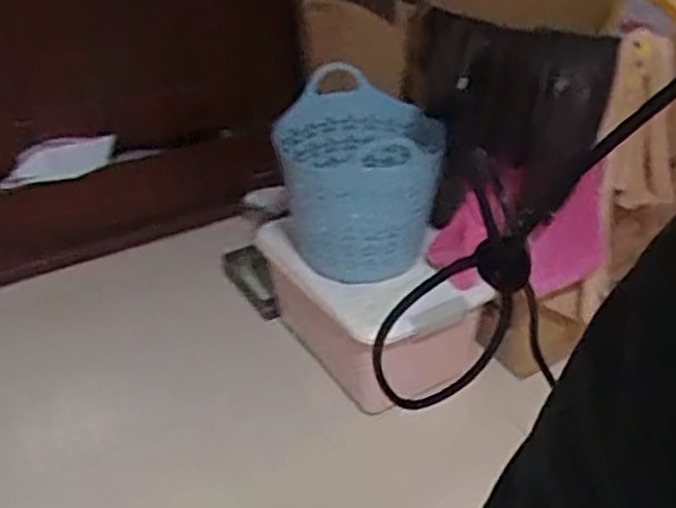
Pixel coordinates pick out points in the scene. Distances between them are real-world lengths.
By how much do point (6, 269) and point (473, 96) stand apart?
1294 millimetres

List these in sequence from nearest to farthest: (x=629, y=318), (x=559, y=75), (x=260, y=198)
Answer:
(x=629, y=318)
(x=559, y=75)
(x=260, y=198)

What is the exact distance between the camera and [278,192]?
237.9cm

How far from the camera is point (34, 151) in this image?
5.617 ft

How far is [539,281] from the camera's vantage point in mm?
1516

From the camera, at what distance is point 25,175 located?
5.852 ft

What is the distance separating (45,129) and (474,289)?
3.218ft

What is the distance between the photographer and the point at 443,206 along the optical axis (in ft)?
5.236

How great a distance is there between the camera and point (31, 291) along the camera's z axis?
213.5cm

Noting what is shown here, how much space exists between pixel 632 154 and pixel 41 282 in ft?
5.171

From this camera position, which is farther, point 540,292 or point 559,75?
point 540,292

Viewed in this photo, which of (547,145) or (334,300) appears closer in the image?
(547,145)

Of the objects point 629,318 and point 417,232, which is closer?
point 629,318

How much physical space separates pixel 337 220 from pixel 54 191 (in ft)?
2.657

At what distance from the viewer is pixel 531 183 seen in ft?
4.463

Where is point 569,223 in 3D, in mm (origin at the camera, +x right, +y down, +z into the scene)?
(447, -59, 1446)

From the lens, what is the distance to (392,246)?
1588 mm

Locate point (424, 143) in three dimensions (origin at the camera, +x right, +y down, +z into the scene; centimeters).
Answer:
(16.4, -21.0, 143.7)

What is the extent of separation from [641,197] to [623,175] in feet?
0.317

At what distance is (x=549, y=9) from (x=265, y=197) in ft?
3.568

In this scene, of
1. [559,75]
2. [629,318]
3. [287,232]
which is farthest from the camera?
[287,232]

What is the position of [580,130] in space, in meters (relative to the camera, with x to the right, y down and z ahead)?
(0.437, -0.222, 1.349)

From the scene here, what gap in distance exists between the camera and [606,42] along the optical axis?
1285mm
